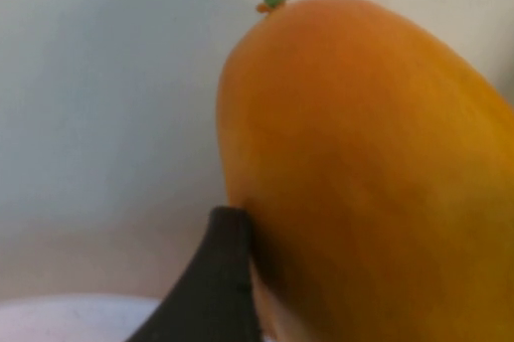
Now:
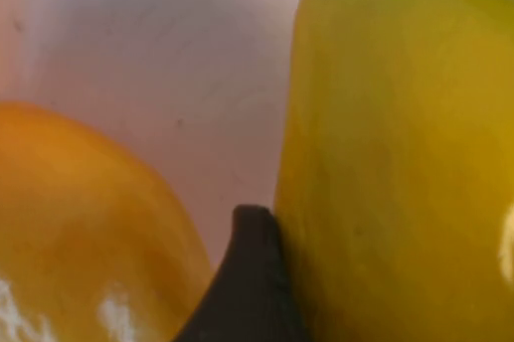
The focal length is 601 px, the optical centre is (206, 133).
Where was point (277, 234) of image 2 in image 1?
on the gripper
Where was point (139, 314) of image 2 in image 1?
out of view
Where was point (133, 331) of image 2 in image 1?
out of view
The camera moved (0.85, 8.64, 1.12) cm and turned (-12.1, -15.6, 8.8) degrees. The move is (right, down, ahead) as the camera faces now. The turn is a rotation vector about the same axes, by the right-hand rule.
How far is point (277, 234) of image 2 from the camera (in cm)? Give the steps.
In image 1: it moves with the camera, so can't triangulate
Depth by eye ≈ 10.0 cm
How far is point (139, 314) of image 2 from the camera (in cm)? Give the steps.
In image 1: out of view, so can't triangulate
Depth by eye ≈ 13.1 cm
